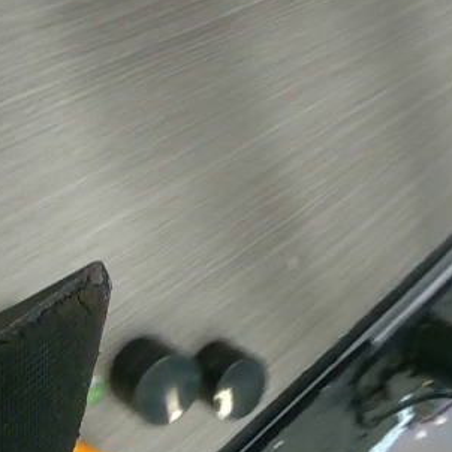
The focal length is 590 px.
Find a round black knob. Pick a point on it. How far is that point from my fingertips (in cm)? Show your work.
Where the fingertips would meet: pixel (290, 271), depth ≈ 14.9 cm
Round black knob: pixel (154, 379), depth ≈ 33.7 cm
Forward = object depth − fingertip depth = 33.7 − 14.9 = 18.8 cm
Right of the fingertips ≈ -8.2 cm
Down from the fingertips ≈ 8.5 cm
Straight-line distance = √(forward² + right² + down²) = √(18.8² + (-8.2)² + 8.5²) = 22.2 cm
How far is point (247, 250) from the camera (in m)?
0.416
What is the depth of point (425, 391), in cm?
59.1
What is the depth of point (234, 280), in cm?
41.1
